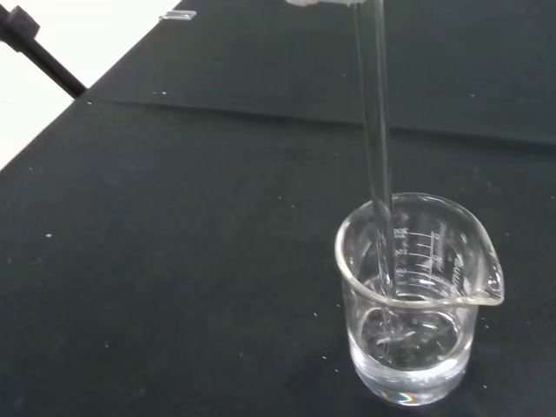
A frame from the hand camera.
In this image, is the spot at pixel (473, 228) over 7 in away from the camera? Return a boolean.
true
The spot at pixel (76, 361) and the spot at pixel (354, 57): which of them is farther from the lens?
spot at pixel (354, 57)
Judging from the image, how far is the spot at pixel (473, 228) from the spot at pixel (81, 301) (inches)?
10.4
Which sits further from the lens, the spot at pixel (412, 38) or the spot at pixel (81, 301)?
spot at pixel (412, 38)
